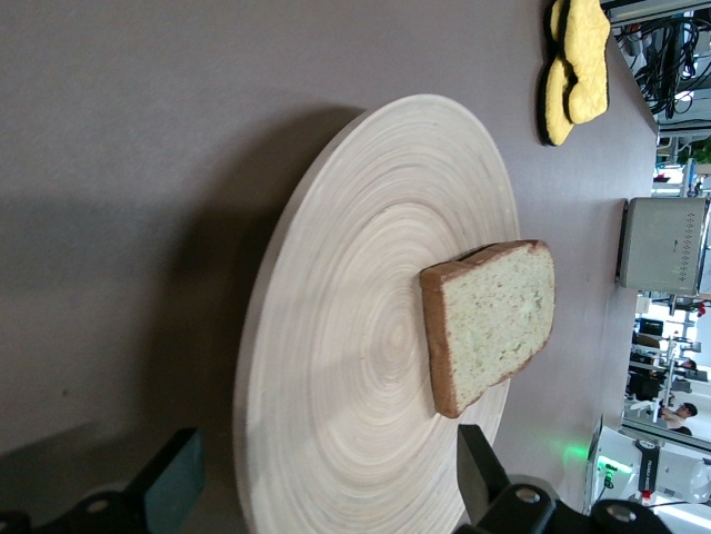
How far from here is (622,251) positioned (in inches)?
45.19

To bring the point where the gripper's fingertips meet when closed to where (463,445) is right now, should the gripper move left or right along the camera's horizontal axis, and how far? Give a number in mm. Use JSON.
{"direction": "right", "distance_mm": 44}

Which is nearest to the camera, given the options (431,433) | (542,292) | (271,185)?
(271,185)

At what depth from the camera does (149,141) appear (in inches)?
6.27

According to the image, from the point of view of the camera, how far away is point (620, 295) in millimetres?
1269

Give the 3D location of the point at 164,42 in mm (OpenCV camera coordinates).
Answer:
(-73, -86, 160)

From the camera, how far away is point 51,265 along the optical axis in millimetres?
139

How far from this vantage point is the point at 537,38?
475 millimetres

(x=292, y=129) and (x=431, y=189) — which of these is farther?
(x=431, y=189)

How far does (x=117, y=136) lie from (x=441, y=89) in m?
0.25

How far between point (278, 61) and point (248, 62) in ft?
0.06

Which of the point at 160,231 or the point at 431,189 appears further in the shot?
the point at 431,189

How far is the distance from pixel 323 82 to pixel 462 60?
172 millimetres

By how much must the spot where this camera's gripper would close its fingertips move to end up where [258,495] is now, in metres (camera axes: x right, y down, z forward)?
(-0.030, 0.027, 0.006)

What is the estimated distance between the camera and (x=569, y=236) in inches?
26.92

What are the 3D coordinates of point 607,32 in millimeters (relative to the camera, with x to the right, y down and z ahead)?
(326, -314, 561)

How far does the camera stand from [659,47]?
47.40 inches

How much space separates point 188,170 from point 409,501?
0.851 feet

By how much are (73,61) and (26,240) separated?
0.06m

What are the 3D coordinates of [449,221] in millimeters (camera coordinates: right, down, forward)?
(65, -36, 312)

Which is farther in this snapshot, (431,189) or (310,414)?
(431,189)

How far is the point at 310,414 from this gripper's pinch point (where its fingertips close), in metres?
0.06

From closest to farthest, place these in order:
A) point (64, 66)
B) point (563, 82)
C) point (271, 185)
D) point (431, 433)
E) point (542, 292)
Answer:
point (64, 66) → point (271, 185) → point (431, 433) → point (542, 292) → point (563, 82)

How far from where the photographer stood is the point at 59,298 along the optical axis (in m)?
0.14

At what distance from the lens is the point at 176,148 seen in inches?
6.60

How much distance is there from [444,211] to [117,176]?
21.2 centimetres

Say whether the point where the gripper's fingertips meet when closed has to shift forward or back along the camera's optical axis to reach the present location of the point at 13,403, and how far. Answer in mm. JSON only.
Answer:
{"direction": "back", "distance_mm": 29}
